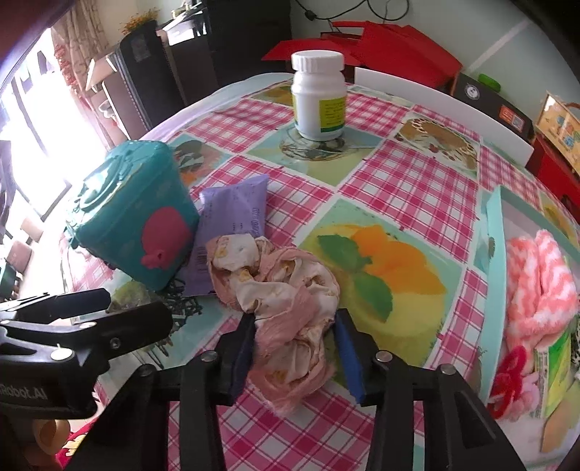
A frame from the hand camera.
Report the depth value at the crumpled pink cloth seen at 283,301.
4.2 inches from the camera.
Is the checked tablecloth seen at 409,188 less than 10 inches out from the lens? True or false?
True
In this photo, does the teal case seen at 134,217 lie less than 2.2 inches from the point the shot was taken from? True or false?
False
Estimate the distance from the camera to the purple packet seen at 232,221.
That's 6.1 inches.
What's the camera depth reading for the white bottle seen at 318,98?
Somewhere near 7.0 inches.
how much deeper in the frame is the surface at 248,397 than the surface at 431,376
The surface at 248,397 is 1.6 inches farther back.
How far away from the viewer does the surface at 129,126 sit?
That's 21.9 inches.
How far away from the viewer does the surface at 206,217 sit?
It's about 6.2 inches away.
